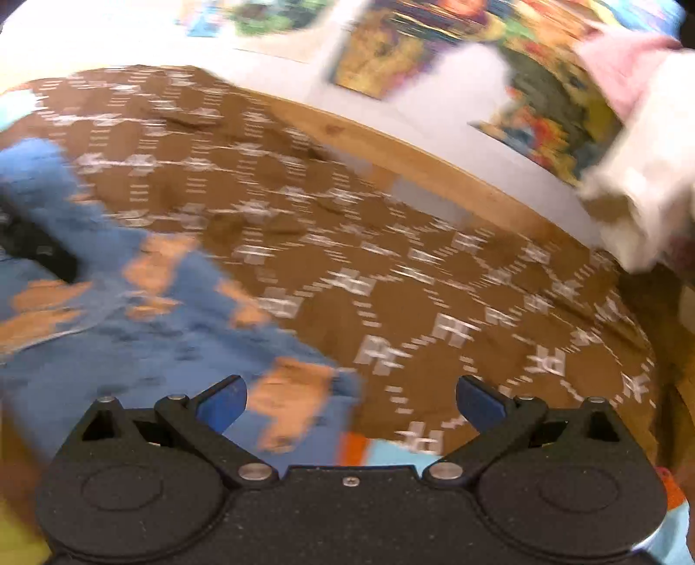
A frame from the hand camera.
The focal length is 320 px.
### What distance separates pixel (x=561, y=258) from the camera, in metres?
The camera is 0.350 m from pixel (x=561, y=258).

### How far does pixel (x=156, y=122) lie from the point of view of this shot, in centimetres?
I'd say 32.3 cm.

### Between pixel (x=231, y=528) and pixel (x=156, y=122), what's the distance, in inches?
I'd say 18.1 in.

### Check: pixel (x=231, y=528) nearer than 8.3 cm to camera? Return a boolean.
True

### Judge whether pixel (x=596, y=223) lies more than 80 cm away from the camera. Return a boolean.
False

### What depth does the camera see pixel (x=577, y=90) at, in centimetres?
Estimated at 38.5 cm.

